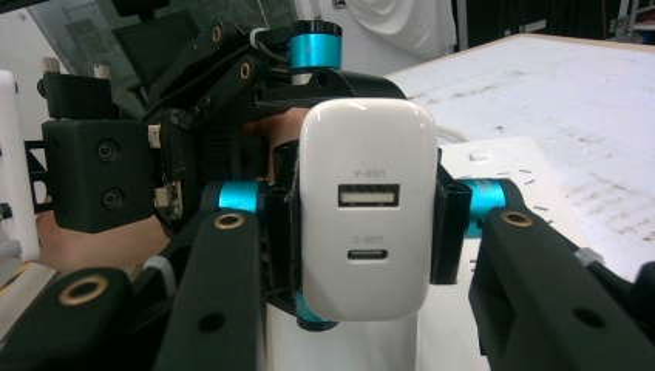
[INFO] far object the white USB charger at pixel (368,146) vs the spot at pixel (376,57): the spot at pixel (376,57)
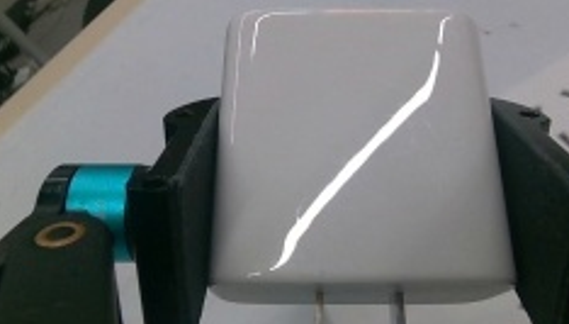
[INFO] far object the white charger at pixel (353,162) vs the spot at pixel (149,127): the spot at pixel (149,127)
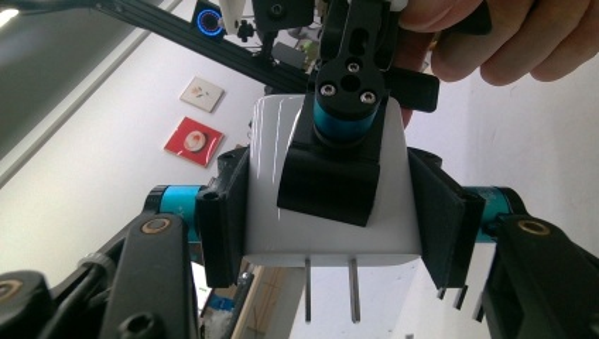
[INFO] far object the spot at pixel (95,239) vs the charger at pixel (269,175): the spot at pixel (95,239)
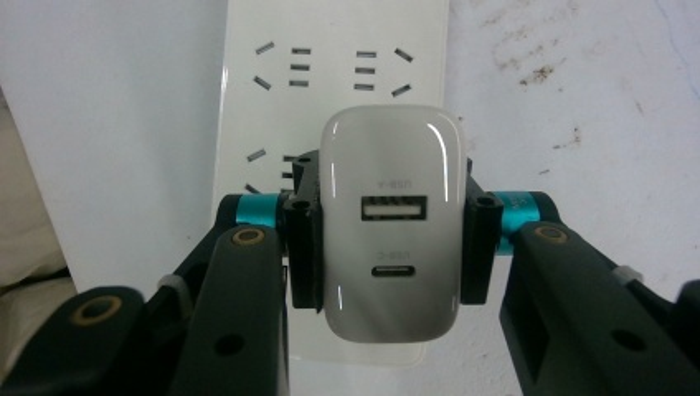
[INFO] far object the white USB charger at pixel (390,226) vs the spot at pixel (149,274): the spot at pixel (149,274)
